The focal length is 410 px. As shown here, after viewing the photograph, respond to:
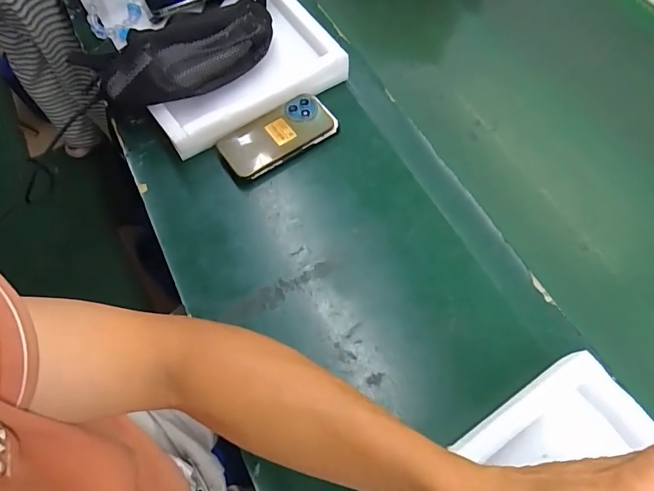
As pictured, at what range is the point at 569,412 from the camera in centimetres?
42.6

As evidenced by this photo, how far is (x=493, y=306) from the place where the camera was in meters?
0.507

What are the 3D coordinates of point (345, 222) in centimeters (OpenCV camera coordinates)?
(2.3, -3.0, 53.4)

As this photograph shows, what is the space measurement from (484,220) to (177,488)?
0.478 m

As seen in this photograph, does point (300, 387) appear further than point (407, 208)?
No

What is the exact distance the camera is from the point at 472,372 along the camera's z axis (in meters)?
0.478

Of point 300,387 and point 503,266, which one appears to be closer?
point 300,387

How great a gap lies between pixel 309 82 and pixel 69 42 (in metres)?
0.686

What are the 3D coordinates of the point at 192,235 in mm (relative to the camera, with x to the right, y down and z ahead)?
(-174, -14, 527)

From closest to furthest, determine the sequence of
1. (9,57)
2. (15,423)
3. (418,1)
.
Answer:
(15,423), (418,1), (9,57)

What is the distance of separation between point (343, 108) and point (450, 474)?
494 mm

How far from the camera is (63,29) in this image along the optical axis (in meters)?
0.875

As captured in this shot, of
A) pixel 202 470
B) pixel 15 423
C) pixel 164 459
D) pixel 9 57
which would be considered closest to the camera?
pixel 15 423

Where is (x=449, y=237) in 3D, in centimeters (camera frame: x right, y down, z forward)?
(15.6, -1.2, 54.0)

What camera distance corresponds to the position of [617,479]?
0.234 metres

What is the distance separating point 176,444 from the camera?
0.504 metres

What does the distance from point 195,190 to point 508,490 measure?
18.58 inches

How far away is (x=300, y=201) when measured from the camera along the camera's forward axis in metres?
0.545

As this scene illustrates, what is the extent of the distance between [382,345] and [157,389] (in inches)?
10.45

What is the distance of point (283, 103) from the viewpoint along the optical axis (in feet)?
1.910

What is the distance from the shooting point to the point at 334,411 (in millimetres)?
280

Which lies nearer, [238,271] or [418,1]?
[238,271]

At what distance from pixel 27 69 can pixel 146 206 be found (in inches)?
35.27
